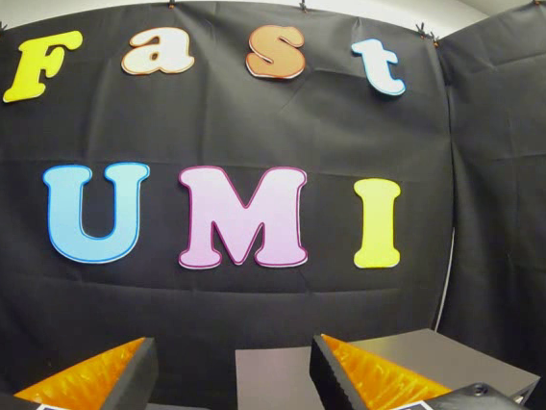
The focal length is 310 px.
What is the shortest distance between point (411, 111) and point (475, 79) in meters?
0.329

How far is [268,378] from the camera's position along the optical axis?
390 millimetres

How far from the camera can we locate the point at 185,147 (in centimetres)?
84.4

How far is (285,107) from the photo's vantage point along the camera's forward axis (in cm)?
91.1

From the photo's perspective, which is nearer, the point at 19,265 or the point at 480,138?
the point at 19,265

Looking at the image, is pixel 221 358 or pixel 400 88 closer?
pixel 221 358

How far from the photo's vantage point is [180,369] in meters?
0.750

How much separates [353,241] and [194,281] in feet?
1.526

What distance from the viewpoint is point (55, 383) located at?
70 millimetres

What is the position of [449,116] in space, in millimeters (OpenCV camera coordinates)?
(671, -380, 1012)

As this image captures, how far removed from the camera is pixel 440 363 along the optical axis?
380 millimetres

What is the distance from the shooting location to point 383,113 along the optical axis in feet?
3.134

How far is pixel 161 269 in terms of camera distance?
2.577 feet

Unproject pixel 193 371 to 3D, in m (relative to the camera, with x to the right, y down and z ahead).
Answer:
(-0.213, 0.539, 0.756)

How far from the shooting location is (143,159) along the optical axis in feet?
2.679

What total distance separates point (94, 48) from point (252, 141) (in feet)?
2.253

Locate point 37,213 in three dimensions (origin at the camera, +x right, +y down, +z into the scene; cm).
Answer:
(-68.0, 2.0, 72.9)

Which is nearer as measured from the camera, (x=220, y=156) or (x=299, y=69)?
(x=220, y=156)

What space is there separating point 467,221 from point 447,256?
0.494 feet

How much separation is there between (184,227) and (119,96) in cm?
50.5

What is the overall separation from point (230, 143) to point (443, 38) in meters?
1.075
